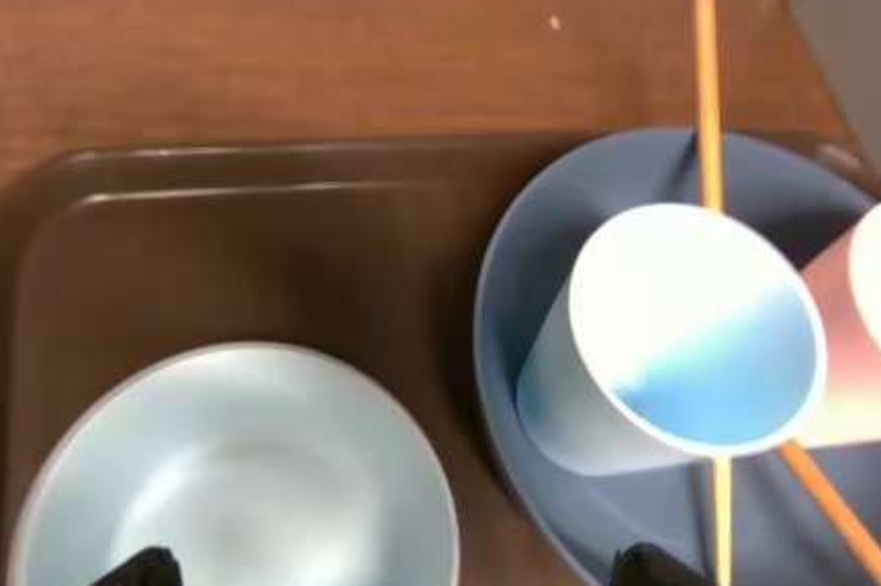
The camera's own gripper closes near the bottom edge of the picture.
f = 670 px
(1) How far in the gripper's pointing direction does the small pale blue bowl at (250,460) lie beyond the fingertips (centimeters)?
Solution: 12.5 cm.
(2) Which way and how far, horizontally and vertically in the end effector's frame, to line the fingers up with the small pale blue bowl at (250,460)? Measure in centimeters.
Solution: Left: 5.1 cm, down: 6.9 cm.
